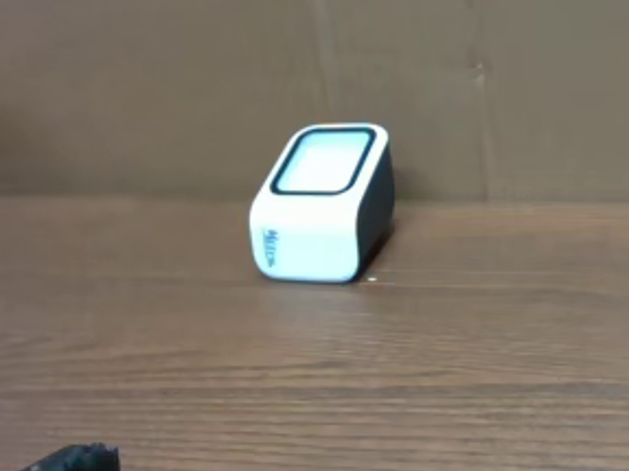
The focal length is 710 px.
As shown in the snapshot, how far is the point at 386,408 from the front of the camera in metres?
0.401

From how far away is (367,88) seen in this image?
64.4 cm

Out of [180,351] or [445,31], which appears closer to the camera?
[180,351]

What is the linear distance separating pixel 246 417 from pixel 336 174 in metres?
0.207

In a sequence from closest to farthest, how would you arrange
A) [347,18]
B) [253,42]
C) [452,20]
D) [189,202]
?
[452,20] < [347,18] < [253,42] < [189,202]

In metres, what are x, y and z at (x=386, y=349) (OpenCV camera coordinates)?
(0.047, 0.073, 0.455)

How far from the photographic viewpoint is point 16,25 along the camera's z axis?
79.6 cm

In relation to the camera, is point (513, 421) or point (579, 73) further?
point (579, 73)

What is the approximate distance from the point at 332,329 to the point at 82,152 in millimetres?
461

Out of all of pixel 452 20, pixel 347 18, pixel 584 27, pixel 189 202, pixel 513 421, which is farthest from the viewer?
pixel 189 202

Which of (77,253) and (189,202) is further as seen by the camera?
(189,202)

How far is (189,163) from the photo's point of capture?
77.5 cm

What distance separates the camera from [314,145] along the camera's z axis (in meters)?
0.591

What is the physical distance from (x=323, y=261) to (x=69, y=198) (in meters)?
0.420

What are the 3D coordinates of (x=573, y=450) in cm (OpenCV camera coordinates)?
(12.8, 10.8, 33.9)

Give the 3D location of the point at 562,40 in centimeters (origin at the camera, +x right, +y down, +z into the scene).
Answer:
(19.8, -15.8, 54.5)

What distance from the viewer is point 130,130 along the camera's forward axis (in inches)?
31.15

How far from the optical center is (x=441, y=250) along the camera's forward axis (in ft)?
1.840

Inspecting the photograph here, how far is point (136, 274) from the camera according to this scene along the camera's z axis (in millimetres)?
632

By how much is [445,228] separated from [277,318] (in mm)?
170

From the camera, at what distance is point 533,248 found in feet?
1.752

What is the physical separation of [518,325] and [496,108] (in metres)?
0.226

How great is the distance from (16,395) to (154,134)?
0.349m
